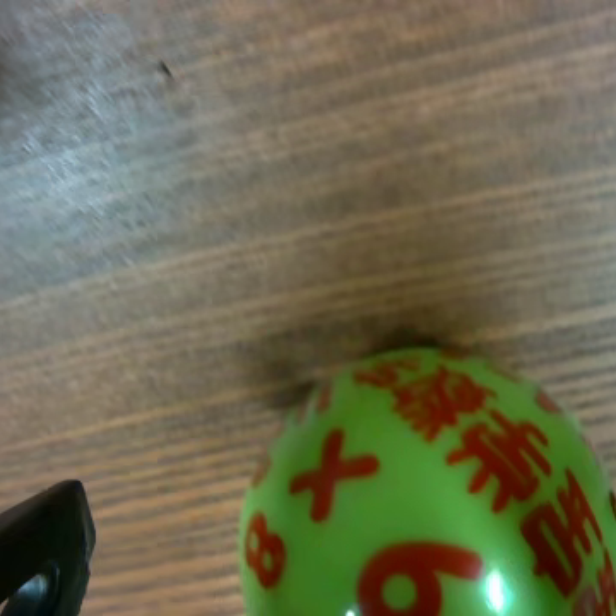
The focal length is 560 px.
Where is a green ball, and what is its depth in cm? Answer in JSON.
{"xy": [432, 510], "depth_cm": 7.0}
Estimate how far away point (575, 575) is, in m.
0.071
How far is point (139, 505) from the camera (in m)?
0.146
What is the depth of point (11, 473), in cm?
14.3
